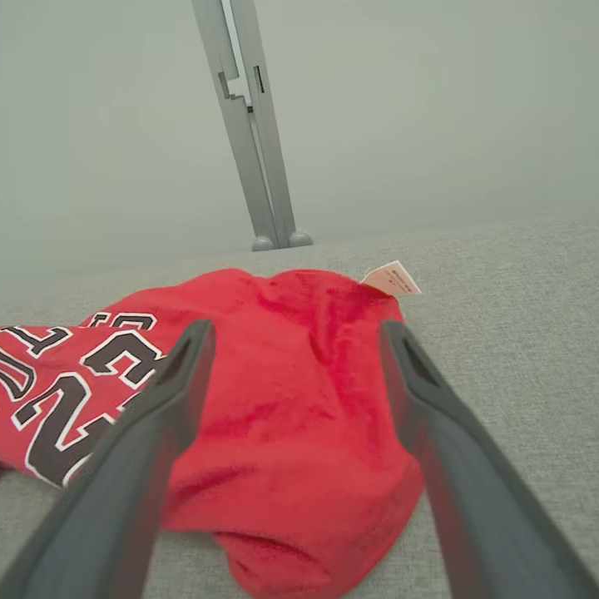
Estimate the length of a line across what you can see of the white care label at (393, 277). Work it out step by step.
Physical size ≈ 2.8 cm
Endpoints: (363, 277), (412, 277)
Size in the image = 412 - 363 = 49 px
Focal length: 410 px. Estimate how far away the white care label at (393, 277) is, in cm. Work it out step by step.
Distance from the camera = focal length · physical size / size in the image = 410 · 2.8 / 49 = 23.4 cm
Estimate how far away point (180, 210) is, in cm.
70.8
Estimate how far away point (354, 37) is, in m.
0.530
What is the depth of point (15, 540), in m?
0.209
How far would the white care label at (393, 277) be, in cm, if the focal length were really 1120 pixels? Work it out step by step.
Distance from the camera = focal length · physical size / size in the image = 1120 · 2.8 / 49 = 64.0 cm
